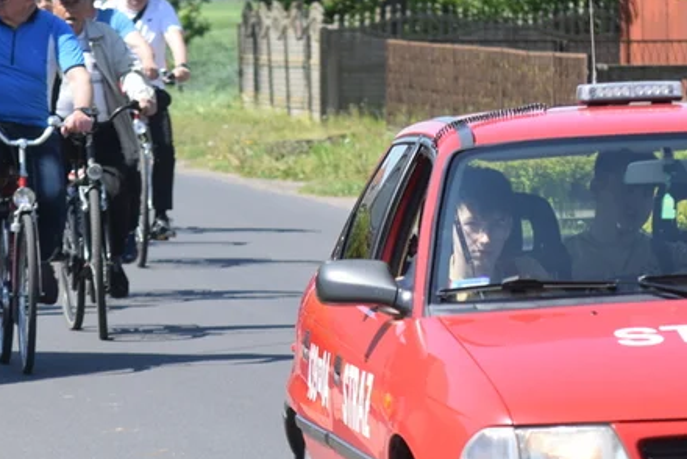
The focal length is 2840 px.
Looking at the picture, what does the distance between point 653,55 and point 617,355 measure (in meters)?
40.4

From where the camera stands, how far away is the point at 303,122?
1858 inches

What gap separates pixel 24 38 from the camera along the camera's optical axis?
15.4 m

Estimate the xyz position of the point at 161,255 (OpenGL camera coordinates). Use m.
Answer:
(-1.43, -0.20, -22.39)

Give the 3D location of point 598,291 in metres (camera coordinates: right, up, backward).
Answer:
(0.71, -0.17, -7.85)

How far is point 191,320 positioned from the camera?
1750 cm

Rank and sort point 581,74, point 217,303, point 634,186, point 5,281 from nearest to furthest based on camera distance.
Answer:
1. point 634,186
2. point 5,281
3. point 217,303
4. point 581,74

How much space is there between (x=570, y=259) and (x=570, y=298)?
204 millimetres

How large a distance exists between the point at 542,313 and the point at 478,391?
0.66 m

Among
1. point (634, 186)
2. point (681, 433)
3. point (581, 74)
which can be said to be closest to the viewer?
point (681, 433)

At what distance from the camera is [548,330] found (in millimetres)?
7475

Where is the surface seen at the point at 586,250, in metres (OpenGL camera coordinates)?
(0.69, -0.06, -8.02)

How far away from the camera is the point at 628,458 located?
6.88 m

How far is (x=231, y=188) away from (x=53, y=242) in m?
16.4

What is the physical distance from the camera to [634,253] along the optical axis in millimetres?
7985

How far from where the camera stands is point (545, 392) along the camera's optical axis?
701 cm

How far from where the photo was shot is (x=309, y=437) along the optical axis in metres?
8.93

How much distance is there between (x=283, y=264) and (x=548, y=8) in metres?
29.9

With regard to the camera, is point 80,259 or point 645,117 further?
point 80,259

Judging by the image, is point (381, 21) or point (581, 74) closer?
point (581, 74)

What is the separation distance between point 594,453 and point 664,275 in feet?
3.71

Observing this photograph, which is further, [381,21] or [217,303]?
[381,21]

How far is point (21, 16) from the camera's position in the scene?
50.5 ft
